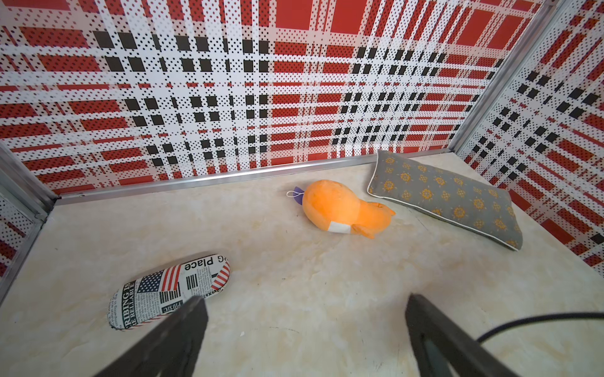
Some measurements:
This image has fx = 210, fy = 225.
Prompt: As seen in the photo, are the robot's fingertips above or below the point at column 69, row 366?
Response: In the photo, the robot's fingertips are above the point at column 69, row 366.

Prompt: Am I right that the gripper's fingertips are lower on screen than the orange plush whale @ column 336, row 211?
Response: Yes.

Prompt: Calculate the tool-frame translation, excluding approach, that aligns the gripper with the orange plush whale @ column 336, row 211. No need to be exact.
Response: It's 61 mm to the right and 137 mm down.

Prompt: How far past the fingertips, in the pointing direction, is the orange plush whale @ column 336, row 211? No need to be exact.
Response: Estimated 282 mm.

